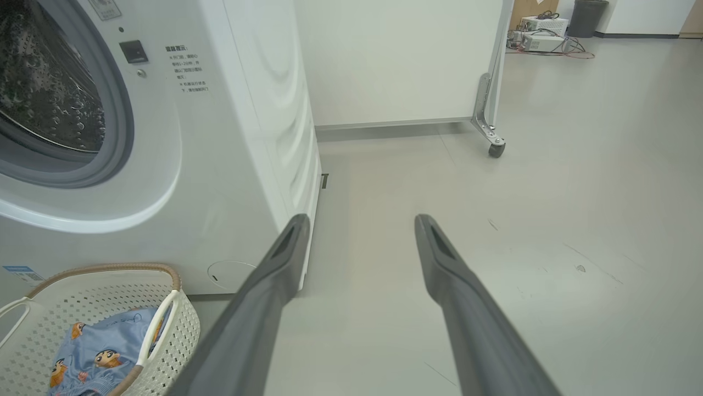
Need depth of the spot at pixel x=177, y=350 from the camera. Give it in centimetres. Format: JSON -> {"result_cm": 40.7}
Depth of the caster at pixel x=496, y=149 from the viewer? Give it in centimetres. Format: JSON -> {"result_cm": 88.5}
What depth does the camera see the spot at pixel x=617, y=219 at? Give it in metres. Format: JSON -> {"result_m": 0.654}
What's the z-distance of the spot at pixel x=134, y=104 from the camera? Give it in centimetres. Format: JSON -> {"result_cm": 30.4}
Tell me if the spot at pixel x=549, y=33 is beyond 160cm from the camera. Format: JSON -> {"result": true}
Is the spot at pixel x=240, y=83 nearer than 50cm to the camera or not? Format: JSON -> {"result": true}
